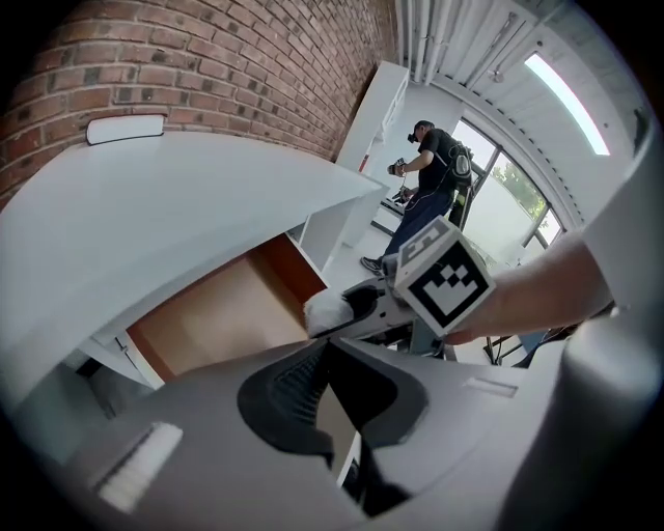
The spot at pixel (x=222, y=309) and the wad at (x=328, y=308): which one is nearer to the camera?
wad at (x=328, y=308)
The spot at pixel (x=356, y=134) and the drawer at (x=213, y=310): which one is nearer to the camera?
drawer at (x=213, y=310)
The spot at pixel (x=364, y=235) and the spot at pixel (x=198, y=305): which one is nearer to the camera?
spot at pixel (x=198, y=305)
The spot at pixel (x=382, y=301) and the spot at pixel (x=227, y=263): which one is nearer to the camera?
spot at pixel (x=382, y=301)
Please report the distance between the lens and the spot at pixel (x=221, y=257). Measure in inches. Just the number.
5.1
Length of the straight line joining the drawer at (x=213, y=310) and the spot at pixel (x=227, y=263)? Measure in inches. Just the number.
3.7
